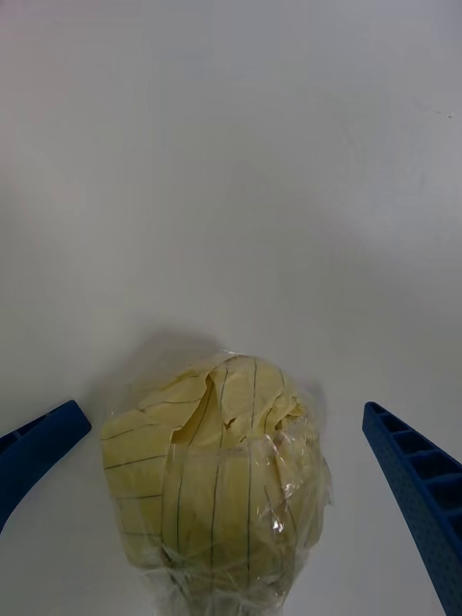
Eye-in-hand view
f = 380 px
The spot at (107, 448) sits 4 in from the camera.
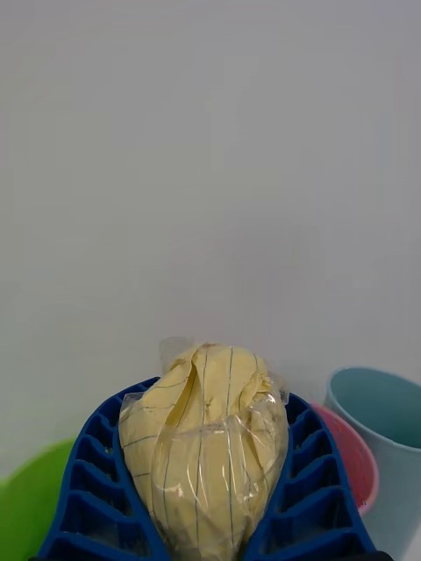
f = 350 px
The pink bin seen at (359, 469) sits 14 in from the camera.
